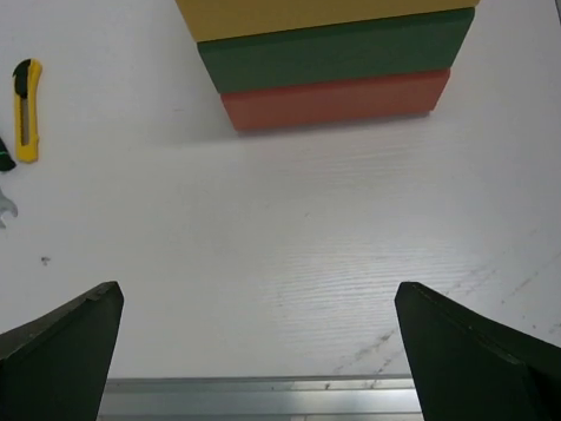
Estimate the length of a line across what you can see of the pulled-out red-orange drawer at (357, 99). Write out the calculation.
Actual size ≈ 19.3 cm
Edge pixels: (229, 113), (442, 90)
Apparent size = √((442 - 229)² + (113 - 90)²) = 214 px
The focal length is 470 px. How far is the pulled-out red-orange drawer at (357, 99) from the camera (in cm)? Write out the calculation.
Distance = focal length × actual size / apparent size = 470 × 19.3 / 214 = 42.4 cm
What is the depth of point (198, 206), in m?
0.46
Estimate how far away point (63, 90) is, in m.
0.52
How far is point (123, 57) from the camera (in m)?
0.52
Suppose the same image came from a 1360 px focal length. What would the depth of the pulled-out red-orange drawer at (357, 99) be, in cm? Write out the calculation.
Distance = focal length × actual size / apparent size = 1360 × 19.3 / 214 = 122.7 cm
